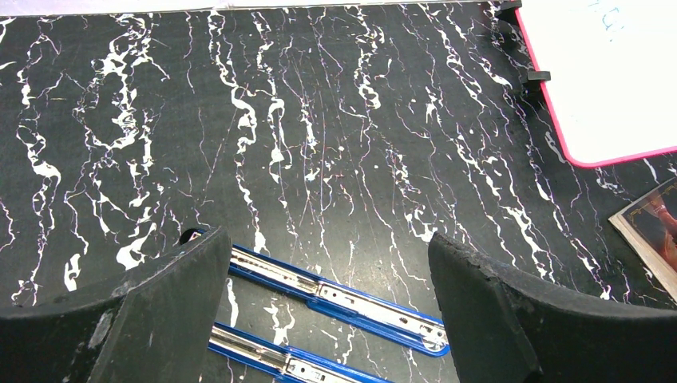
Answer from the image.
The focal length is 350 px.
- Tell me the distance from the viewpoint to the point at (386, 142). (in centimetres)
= 44.6
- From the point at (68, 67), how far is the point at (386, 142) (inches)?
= 15.9
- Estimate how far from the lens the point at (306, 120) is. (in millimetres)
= 441
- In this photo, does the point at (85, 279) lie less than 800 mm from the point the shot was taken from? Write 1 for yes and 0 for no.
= 1
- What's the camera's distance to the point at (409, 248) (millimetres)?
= 391
